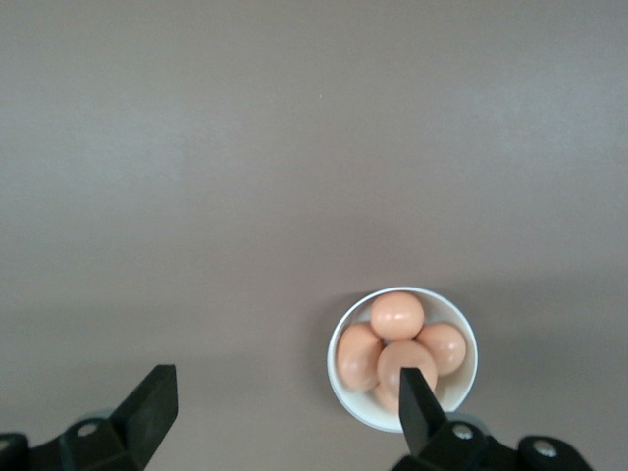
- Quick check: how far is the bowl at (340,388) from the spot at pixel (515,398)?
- Approximately 17.0 centimeters.
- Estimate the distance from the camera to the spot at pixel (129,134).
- Approximately 33.8 centimeters.
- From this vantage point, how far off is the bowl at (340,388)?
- Approximately 30.6 centimeters.
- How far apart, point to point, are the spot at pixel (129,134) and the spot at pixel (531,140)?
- Approximately 35.7 centimeters.
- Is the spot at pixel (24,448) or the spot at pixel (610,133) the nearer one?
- The spot at pixel (24,448).
